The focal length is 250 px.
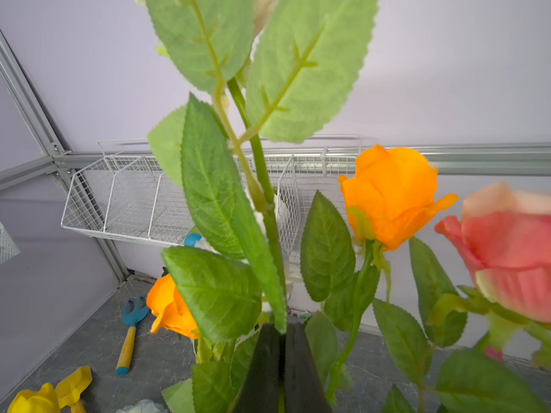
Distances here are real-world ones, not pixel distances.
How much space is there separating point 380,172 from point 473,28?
0.263 metres

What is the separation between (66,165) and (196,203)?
2.494 feet

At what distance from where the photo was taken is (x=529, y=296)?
0.102m

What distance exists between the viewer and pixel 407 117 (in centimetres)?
32.8

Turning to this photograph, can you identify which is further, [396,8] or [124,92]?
[124,92]

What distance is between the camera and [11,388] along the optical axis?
0.579 metres

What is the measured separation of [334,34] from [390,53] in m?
0.305

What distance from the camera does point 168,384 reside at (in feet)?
1.701

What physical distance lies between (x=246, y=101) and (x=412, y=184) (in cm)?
10.3

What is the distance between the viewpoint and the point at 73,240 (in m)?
0.695

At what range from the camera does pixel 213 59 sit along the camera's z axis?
73 millimetres

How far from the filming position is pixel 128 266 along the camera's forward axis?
819 mm

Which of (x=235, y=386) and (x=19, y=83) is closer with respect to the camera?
(x=235, y=386)

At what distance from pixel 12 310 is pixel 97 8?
646mm

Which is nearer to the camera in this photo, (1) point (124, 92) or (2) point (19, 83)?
(1) point (124, 92)

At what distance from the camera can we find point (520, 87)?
0.906 ft

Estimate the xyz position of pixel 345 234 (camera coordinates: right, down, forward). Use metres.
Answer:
(0.041, 0.015, 0.144)

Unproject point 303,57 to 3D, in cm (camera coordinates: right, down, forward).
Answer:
(0.8, -3.8, 6.7)

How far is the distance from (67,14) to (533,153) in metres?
0.767

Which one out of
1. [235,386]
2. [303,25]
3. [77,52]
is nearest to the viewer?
[303,25]

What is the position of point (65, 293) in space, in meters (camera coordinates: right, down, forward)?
(-0.574, 0.221, 0.680)

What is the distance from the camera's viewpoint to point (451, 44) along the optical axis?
11.00 inches

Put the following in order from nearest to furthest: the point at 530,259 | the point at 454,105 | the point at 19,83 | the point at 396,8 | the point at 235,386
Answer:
1. the point at 530,259
2. the point at 235,386
3. the point at 396,8
4. the point at 454,105
5. the point at 19,83
